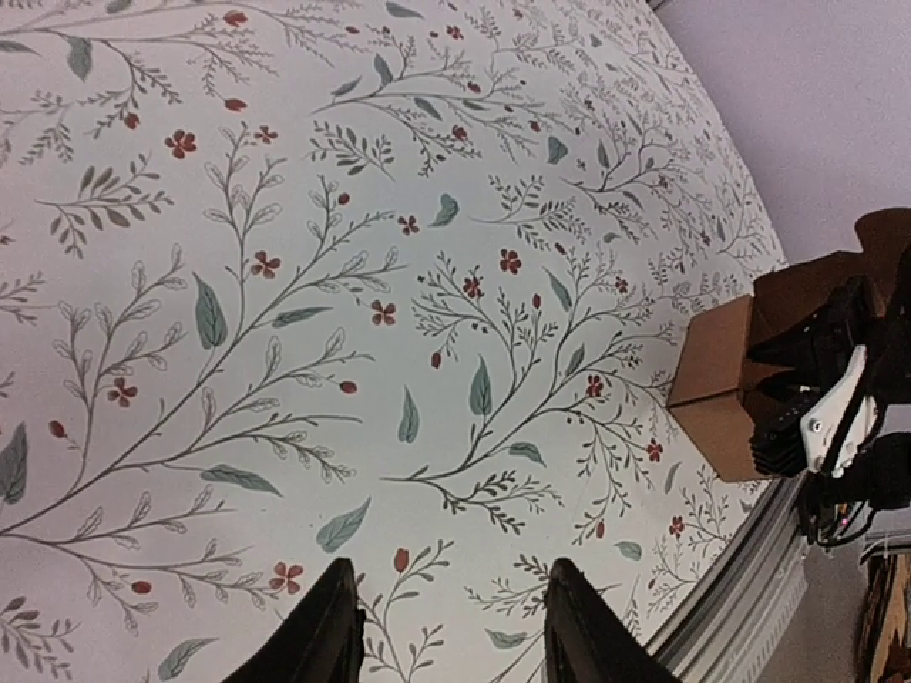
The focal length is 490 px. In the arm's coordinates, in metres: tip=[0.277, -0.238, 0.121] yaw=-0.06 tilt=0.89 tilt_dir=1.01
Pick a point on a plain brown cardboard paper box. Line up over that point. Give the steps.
Plain brown cardboard paper box: at (716, 406)
Going straight down, the gripper lands at: (308, 532)
Gap right in the picture ~ 0.266 m
Gap up in the picture ~ 0.070 m
Picture right, in the arm's axes = (cos(yaw), sin(yaw)) = (cos(-0.06), sin(-0.06)) = (0.998, -0.060)
Picture up, in the arm's axes = (-sin(yaw), cos(yaw)) = (0.060, 0.998)
Move = gap right * picture right + gap up * picture up = 0.266 * (0.998, -0.060) + 0.070 * (0.060, 0.998) = (0.270, 0.054) m
Target = tip + move = (0.277, -0.238) + (0.270, 0.054) = (0.547, -0.184) m
Length of the move = sqrt(0.270**2 + 0.054**2) = 0.275 m
Already lined up (within 0.02 m)? 0.275 >= 0.02, so no
